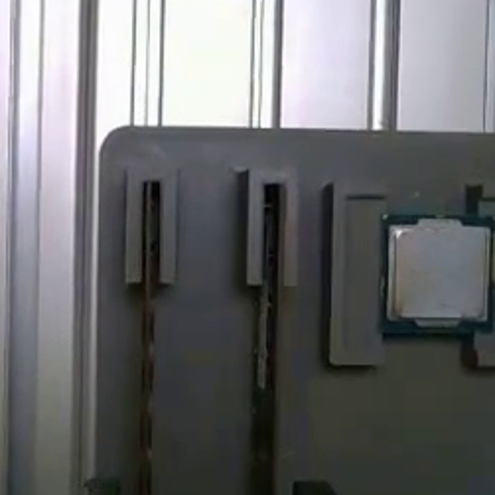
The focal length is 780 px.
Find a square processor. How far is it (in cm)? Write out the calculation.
Location: (438, 255)
Opposite edges: (439, 215), (439, 334)
Apparent size = 334 − 215 = 119 px
Actual size ≈ 3.7 cm
Depth = focal length × actual size ÷ apparent size = 780 × 3.7 ÷ 119 = 24.3 cm
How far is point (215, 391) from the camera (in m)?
0.252
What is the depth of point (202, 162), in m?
0.250
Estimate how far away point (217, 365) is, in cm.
25.2
